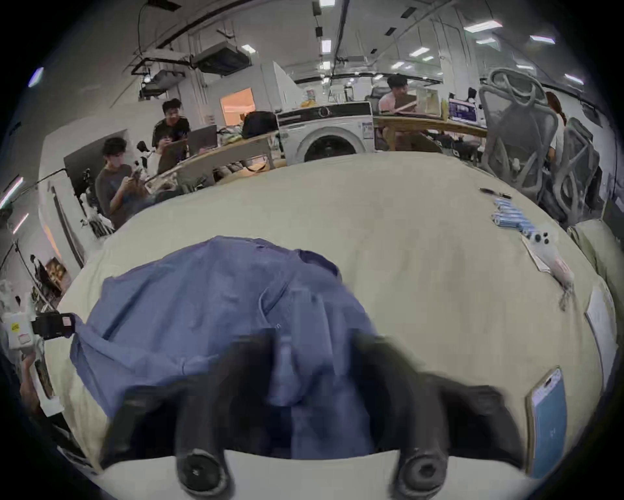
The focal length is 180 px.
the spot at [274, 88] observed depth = 4052 mm
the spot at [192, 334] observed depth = 187 mm
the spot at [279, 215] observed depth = 380 mm
